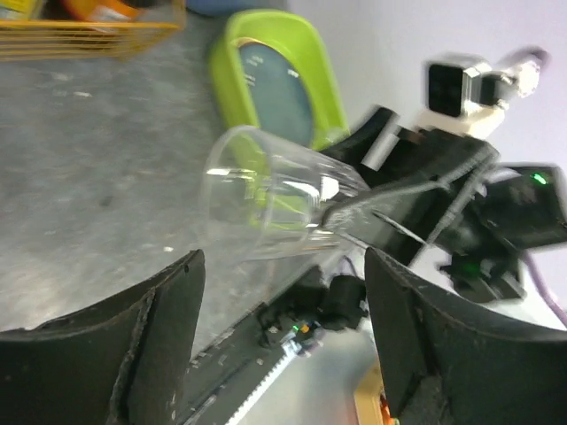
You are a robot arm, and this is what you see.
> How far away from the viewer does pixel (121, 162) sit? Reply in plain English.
Somewhere near 409 millimetres.
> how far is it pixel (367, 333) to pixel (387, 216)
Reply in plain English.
Close to 712 millimetres.
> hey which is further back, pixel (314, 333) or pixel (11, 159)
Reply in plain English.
Looks like pixel (314, 333).
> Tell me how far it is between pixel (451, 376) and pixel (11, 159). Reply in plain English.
Around 397 millimetres, point to point.
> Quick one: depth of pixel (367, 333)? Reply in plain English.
Depth: 864 millimetres.
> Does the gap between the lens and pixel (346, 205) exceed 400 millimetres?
Nope.
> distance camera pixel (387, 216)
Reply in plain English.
It's about 230 millimetres away.
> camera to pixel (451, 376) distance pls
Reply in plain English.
I'd estimate 71 millimetres.
